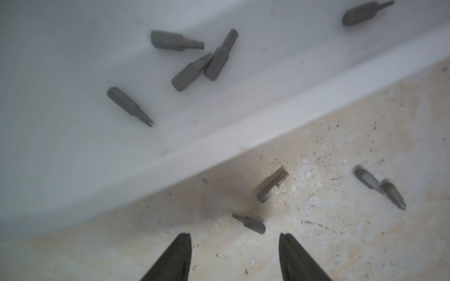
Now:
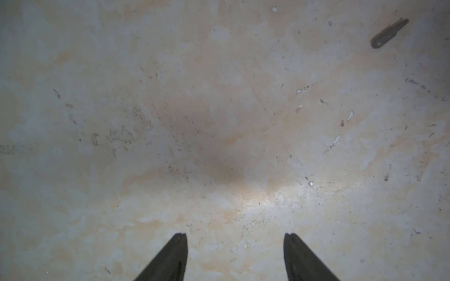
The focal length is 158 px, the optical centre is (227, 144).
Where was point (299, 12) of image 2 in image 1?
[162, 175]
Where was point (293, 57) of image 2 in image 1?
[170, 221]
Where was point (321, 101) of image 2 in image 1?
[215, 257]
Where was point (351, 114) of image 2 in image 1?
[251, 263]
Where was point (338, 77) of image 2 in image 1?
[227, 233]
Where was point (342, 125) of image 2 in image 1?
[244, 275]
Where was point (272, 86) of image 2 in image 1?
[155, 253]
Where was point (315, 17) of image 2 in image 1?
[183, 178]
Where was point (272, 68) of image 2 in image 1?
[149, 236]
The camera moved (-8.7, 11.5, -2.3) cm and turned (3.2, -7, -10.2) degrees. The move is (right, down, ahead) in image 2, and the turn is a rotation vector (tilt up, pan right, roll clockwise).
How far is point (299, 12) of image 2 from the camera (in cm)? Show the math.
Same point in image 1: (162, 175)
Lens distortion: small, but non-square pixels can throw off triangulation
Depth by eye ~ 12.4 cm
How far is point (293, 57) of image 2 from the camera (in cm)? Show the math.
Same point in image 1: (170, 221)
Lens distortion: small, but non-square pixels can throw off triangulation
Depth by eye ~ 12.9 cm
